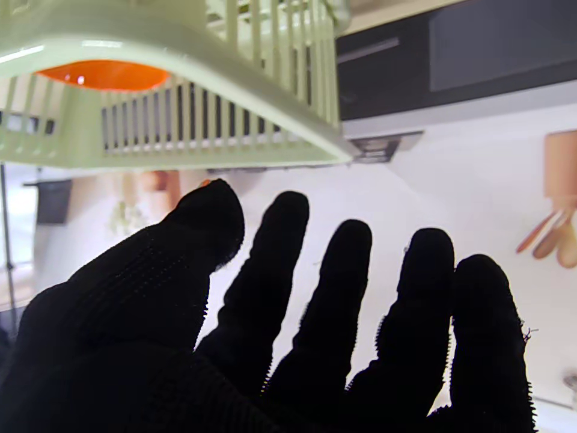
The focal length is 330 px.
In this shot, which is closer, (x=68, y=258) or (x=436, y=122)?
(x=436, y=122)

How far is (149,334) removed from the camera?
6.1 cm

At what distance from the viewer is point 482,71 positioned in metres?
0.43

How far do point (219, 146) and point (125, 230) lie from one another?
50.4 centimetres

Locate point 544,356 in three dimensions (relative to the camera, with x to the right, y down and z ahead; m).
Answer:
(0.316, 0.173, 0.397)

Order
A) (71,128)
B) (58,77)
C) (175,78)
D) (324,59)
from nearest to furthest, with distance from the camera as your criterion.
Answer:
(324,59) < (58,77) < (175,78) < (71,128)

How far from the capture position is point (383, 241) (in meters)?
0.53

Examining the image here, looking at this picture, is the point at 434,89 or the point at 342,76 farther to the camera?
the point at 342,76

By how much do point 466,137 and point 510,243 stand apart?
0.500 ft

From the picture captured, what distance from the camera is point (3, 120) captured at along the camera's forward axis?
415 mm

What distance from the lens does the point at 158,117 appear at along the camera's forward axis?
44.5cm

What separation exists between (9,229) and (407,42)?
1709 millimetres

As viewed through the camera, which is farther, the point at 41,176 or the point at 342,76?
the point at 41,176

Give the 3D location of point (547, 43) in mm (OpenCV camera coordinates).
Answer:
(300, -200, 378)

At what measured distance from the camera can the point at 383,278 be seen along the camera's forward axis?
20.74 inches

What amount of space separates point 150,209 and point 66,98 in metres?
0.34

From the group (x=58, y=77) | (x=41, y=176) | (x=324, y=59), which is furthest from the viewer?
(x=41, y=176)

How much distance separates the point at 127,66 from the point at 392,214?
0.41 m

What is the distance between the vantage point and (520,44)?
0.40 metres

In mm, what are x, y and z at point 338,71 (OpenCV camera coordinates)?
(85, -247, 566)

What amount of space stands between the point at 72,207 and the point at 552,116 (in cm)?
105.5

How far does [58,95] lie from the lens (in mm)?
459

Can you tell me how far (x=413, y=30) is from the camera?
1.554 feet
